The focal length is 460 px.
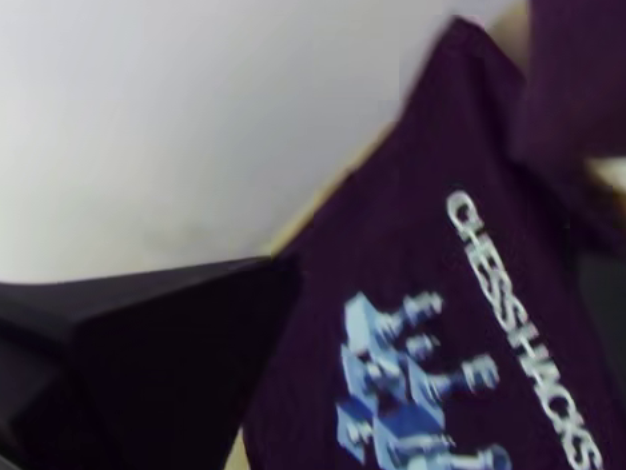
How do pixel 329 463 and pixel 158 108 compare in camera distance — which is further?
pixel 158 108

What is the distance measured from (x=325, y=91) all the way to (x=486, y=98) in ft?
0.90

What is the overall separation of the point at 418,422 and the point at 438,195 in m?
0.21

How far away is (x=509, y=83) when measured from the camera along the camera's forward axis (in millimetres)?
342

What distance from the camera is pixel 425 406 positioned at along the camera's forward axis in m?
0.39

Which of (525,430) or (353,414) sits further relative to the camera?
(353,414)

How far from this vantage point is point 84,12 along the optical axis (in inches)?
17.14

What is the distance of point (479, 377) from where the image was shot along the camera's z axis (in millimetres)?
336

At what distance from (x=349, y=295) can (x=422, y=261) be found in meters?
0.12

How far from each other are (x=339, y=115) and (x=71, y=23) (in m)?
0.39

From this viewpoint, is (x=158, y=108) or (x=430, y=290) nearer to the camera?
(x=430, y=290)

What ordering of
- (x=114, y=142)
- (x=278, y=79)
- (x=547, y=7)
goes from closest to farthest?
(x=547, y=7)
(x=278, y=79)
(x=114, y=142)

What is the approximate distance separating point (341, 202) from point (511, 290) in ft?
0.81

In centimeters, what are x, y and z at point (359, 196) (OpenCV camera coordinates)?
(5.0, -4.1, 49.1)

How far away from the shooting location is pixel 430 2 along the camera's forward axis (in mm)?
465

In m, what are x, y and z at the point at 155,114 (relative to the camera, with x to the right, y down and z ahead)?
(-0.224, -0.153, 0.594)

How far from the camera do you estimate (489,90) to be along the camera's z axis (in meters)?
0.36

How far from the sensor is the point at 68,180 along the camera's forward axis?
2.303 feet

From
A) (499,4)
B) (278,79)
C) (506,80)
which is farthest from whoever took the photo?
(278,79)

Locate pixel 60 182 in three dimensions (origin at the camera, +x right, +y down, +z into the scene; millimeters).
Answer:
(-444, -65, 705)

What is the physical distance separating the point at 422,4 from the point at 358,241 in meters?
0.28

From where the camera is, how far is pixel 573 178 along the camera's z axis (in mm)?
290

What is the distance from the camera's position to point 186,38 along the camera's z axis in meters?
0.49
